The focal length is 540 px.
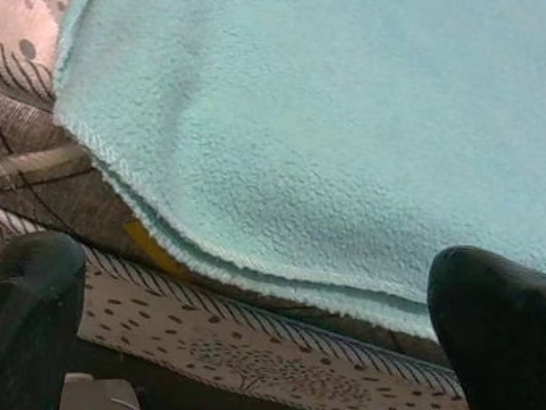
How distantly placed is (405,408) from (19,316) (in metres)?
0.229

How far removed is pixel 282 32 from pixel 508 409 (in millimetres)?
154

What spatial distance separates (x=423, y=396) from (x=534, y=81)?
0.144 m

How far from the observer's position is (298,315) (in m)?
0.193

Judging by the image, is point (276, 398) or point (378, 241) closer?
point (378, 241)

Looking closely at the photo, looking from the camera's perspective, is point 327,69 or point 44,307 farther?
point 327,69

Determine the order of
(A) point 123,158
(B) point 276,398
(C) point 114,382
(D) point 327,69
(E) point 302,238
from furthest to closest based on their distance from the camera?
(B) point 276,398 > (C) point 114,382 > (D) point 327,69 > (E) point 302,238 > (A) point 123,158

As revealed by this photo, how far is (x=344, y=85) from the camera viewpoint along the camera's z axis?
19.6cm

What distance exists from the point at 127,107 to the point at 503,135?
14.2cm

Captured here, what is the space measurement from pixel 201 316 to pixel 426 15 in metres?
0.159

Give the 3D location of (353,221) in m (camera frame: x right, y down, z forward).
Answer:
(0.025, 0.005, 0.173)

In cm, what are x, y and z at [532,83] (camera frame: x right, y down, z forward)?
(10.9, -5.1, 23.8)

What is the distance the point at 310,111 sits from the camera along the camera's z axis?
0.600 feet

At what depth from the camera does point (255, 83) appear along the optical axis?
180 mm

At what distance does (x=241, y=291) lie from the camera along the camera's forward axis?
18.8 cm

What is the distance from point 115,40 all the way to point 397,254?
0.371 feet

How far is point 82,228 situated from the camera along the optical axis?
0.190 m

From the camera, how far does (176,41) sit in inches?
6.87

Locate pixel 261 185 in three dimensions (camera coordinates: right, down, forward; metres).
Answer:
(-0.004, -0.006, 0.165)

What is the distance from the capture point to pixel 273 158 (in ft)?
0.554

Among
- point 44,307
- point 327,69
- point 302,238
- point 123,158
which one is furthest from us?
point 327,69

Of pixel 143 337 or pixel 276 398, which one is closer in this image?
pixel 143 337

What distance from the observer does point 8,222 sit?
0.634 ft
